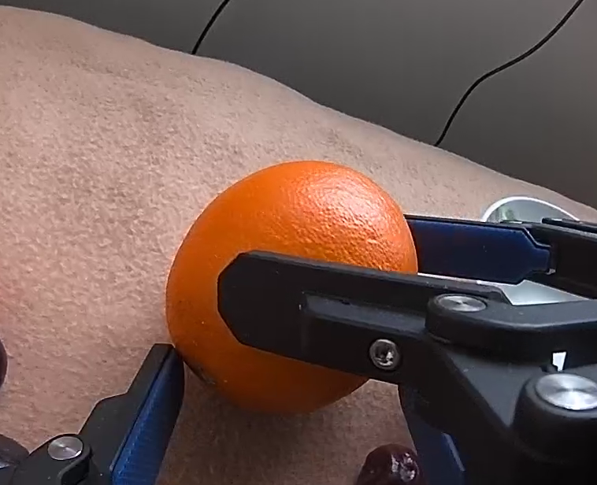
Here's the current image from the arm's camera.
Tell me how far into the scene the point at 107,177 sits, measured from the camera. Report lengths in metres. Its depth is about 0.171 m.
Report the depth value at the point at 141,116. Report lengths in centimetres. Roughly 19.7 cm from the viewpoint.
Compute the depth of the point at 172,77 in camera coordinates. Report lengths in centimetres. About 22.0 cm from the camera.
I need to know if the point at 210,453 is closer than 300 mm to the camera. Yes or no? Yes
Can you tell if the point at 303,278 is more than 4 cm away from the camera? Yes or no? Yes
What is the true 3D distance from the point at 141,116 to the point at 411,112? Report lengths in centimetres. Approximately 30.2 cm.
